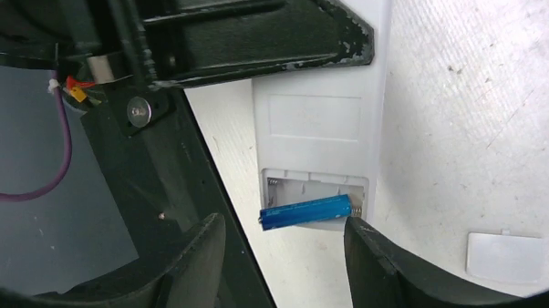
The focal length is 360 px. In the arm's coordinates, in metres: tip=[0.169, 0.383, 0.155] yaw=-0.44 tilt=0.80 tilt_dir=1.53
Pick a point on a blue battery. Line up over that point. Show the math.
Blue battery: pixel (329, 208)
Going straight down, the gripper lands at: (299, 213)
Error right in the picture ≈ 0.013 m
Error up in the picture ≈ 0.003 m
Picture right, in the arm's axes = (cos(yaw), sin(yaw)) = (cos(-0.44), sin(-0.44)) = (0.905, -0.426)
Picture up, in the arm's axes = (-sin(yaw), cos(yaw)) = (0.426, 0.905)
Move = error right × picture right + error up × picture up = 0.013 × (0.905, -0.426) + 0.003 × (0.426, 0.905) = (0.013, -0.003) m
Goal = tip + move = (0.169, 0.383) + (0.013, -0.003) = (0.182, 0.380) m
Distance to move = √(0.013² + (-0.003)²) = 0.013 m
Already lined up (within 0.02 m)? 0.013 < 0.02, so yes
